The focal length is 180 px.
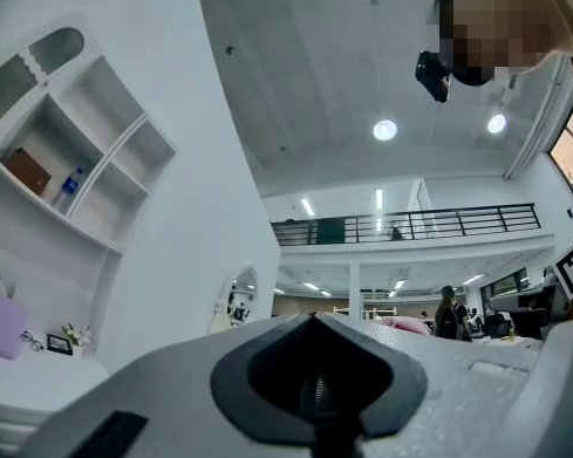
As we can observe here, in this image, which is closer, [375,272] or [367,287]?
[375,272]

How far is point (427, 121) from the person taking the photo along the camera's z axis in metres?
3.793

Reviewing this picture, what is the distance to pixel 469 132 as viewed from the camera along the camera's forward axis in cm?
343.3

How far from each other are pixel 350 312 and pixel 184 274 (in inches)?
135.60

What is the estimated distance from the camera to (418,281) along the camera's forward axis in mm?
4999

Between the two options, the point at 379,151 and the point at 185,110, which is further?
the point at 379,151

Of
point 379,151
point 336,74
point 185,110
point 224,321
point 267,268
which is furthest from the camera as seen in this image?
point 379,151

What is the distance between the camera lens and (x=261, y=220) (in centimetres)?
231.0

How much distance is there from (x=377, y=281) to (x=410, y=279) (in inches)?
43.84

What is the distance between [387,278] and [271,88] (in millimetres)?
6804

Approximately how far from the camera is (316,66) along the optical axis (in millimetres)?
3555

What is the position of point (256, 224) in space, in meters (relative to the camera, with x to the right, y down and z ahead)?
(-0.372, -0.056, 2.169)

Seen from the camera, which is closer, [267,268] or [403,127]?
[267,268]

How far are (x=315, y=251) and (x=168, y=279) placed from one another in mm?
3781

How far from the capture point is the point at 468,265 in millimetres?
3427

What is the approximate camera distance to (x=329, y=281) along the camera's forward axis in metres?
6.449

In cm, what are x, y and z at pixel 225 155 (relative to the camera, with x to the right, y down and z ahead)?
(-62.9, -73.8, 170.2)

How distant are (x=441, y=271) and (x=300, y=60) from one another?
7098 mm

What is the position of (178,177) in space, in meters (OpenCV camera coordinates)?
(-0.808, -0.373, 1.219)

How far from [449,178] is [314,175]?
4505mm

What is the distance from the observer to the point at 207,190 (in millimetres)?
1496

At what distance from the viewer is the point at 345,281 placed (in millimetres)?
6115

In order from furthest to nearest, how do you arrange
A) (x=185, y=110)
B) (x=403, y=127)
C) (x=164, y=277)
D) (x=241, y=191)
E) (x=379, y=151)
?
(x=379, y=151), (x=403, y=127), (x=241, y=191), (x=185, y=110), (x=164, y=277)
